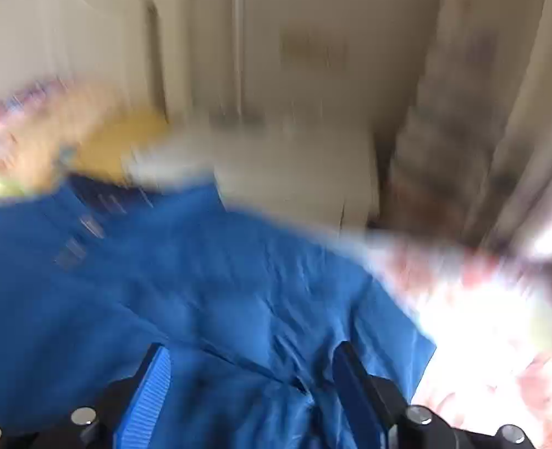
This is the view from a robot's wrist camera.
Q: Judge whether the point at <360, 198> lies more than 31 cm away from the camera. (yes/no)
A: Yes
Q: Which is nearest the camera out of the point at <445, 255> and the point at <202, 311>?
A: The point at <202, 311>
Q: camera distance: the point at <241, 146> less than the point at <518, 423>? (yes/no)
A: No
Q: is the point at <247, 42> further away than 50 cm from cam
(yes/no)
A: Yes
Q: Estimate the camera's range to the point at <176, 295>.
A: 20.8 cm
